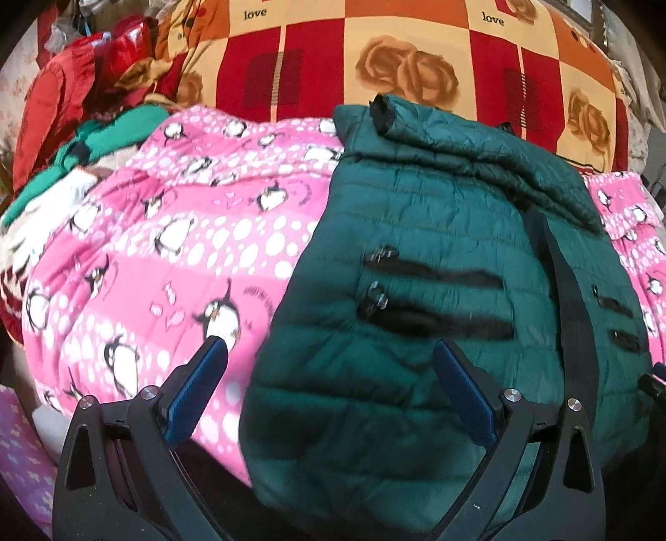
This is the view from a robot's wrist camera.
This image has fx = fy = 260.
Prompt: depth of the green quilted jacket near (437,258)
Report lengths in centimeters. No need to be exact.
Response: 18

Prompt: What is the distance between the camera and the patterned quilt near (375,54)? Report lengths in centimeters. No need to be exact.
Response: 35

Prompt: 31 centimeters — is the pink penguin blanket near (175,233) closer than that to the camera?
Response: yes

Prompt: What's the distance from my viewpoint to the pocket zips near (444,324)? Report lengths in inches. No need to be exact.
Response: 6

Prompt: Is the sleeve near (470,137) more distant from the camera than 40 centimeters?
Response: no

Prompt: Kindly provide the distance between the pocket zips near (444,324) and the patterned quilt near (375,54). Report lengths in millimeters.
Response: 495

